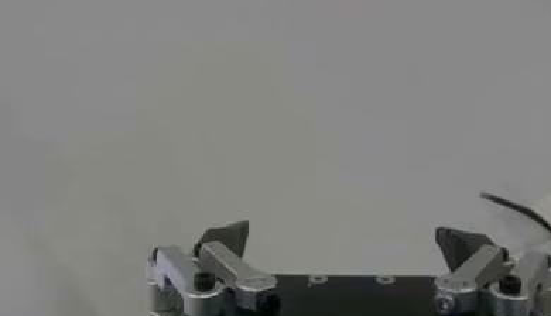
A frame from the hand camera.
In the actual world, point column 33, row 23 is how far from point column 133, row 120?
A: 7.5 inches
B: 12.1 inches
C: 4.6 inches
D: 2.9 inches
Answer: A
distance from camera to point column 452, row 67?
A: 53.5 inches
B: 114.2 inches
C: 25.0 inches
D: 11.7 inches
Answer: C
Estimate the distance from the camera to point column 96, row 92.
A: 26.5 inches
B: 18.8 inches
Answer: A
What's the distance from my viewpoint to point column 33, row 23?
A: 25.9 inches
B: 16.2 inches
C: 10.1 inches
D: 6.3 inches
Answer: A
Give the 3D distance separating point column 96, row 92 and point column 452, row 67.
A: 19.9 inches
B: 42.3 inches
C: 90.1 inches
Answer: A
Relative to the camera, is point column 16, row 291 nearer than point column 163, row 17?
A: Yes
B: No
Answer: B
Please tell me the depth of point column 79, row 17 as seen from the camera.
A: 44.9 inches
B: 25.7 inches
Answer: B
Please tell me the depth of point column 133, row 120 as seen from the camera.
A: 51.9 inches
B: 13.7 inches
C: 26.7 inches
D: 7.1 inches
Answer: C
